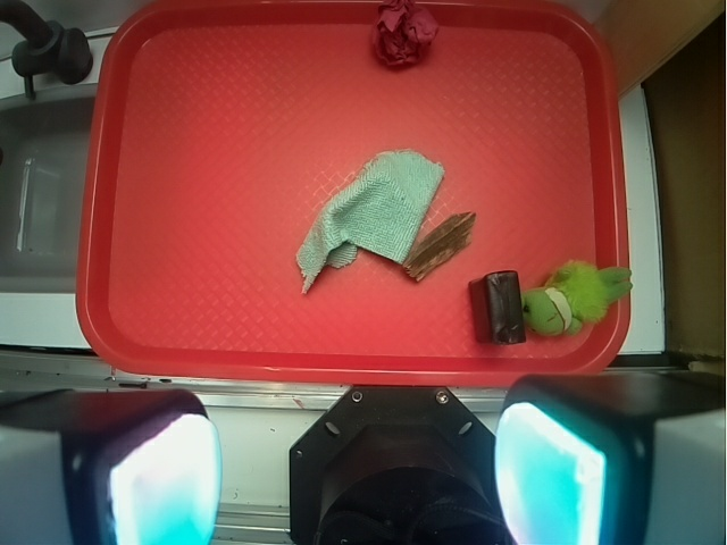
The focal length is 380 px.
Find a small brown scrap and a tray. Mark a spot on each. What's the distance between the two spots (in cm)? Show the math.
Small brown scrap: at (442, 243), depth: about 28.6 cm
Tray: at (203, 137), depth: about 30.4 cm
Gap across the image: about 21.1 cm
Depth gap = 30.4 - 28.6 = 1.8 cm
Distance = sqrt(gap across the image^2 + depth gap^2) = sqrt(21.1^2 + 1.8^2) = 21.2 cm
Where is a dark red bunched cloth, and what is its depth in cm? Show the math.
Pixel: (402, 31)
Edge pixels: (375, 34), (435, 34)
Span in the image = 435 - 375 = 60 px
Physical span: about 4.8 cm
Distance from the camera = focal length * physical span / span in the image = 380 * 4.8 / 60 = 30.4 cm
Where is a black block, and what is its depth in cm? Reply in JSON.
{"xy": [499, 305], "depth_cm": 25.4}
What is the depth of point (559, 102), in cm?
30.4
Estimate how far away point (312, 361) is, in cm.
28.1
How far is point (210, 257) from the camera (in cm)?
29.8
